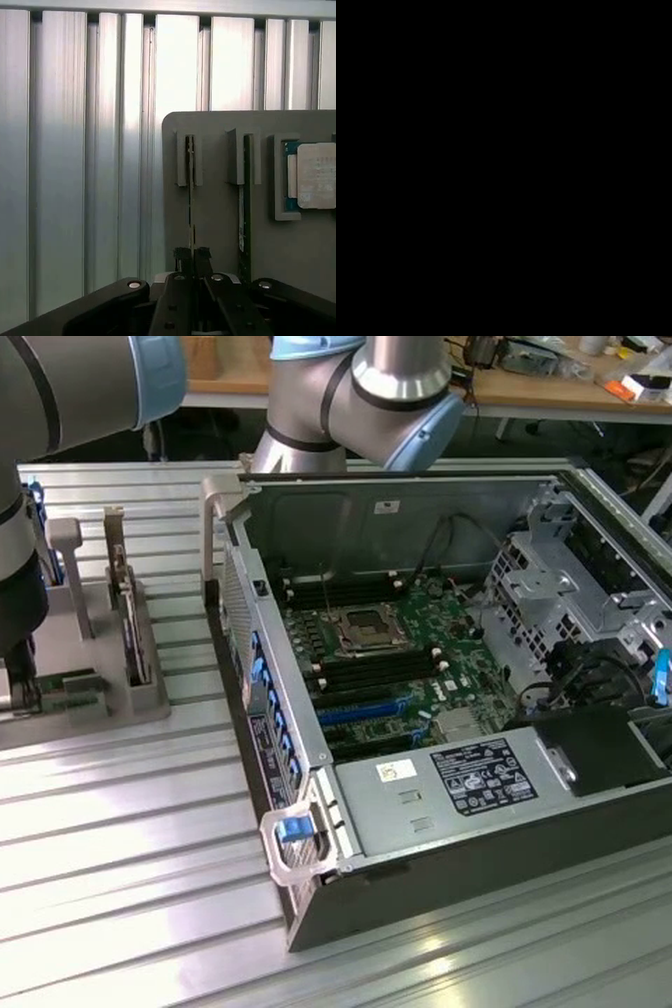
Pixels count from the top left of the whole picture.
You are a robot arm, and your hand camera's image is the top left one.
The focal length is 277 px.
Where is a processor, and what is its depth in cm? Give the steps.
Position in the image: (325, 175)
Opposite edges: (322, 142), (322, 208)
Apparent size = 208 − 142 = 66 px
Physical size ≈ 4.3 cm
Distance from the camera = focal length × physical size ÷ apparent size = 277 × 4.3 ÷ 66 = 18.0 cm
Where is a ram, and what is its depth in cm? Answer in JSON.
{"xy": [190, 190], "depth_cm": 16.6}
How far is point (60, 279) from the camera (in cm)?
19.4
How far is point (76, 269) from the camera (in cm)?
19.4
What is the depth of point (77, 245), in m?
0.19
